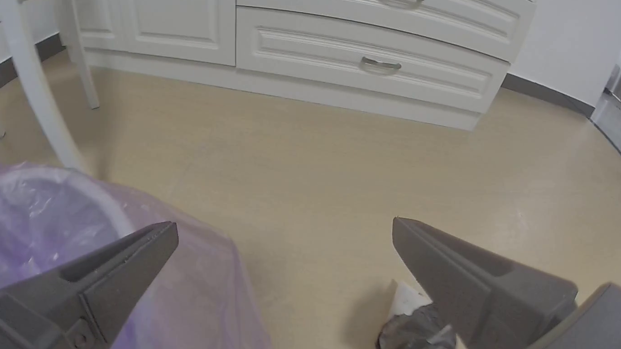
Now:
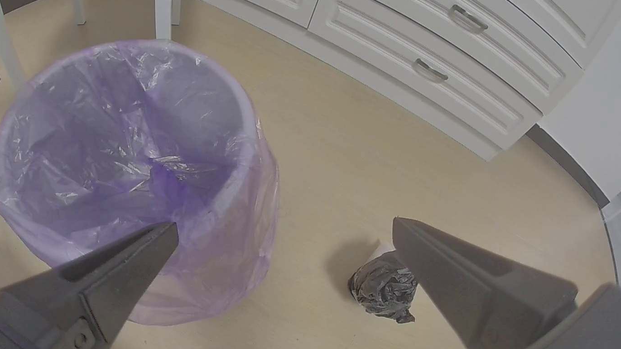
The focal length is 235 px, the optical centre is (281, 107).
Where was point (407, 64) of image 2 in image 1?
[353, 67]
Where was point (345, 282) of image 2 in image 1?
[372, 345]
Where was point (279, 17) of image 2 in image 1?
[202, 63]
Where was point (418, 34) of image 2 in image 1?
[353, 32]
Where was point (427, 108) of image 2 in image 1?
[390, 104]
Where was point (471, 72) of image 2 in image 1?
[423, 50]
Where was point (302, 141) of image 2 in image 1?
[267, 200]
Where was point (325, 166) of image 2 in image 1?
[302, 220]
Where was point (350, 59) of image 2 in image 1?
[292, 83]
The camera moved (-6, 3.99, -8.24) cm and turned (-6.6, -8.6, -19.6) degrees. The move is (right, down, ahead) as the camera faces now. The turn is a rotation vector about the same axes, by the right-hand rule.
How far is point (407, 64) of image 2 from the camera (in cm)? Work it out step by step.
Match in image 1: (353, 67)
Lens distortion: too large to triangulate
Depth by eye ≈ 64.7 cm
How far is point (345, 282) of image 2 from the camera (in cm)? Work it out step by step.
Match in image 1: (372, 345)
Lens distortion: too large to triangulate
Depth by eye ≈ 33.0 cm
